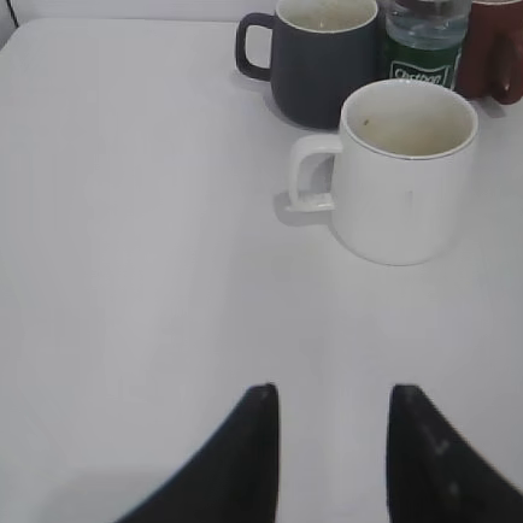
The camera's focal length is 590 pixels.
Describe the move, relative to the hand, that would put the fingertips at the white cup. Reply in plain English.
In gripper coordinates, the offset from the fingertips to the white cup is 1.7 inches right, 0.3 inches up and 9.0 inches forward.

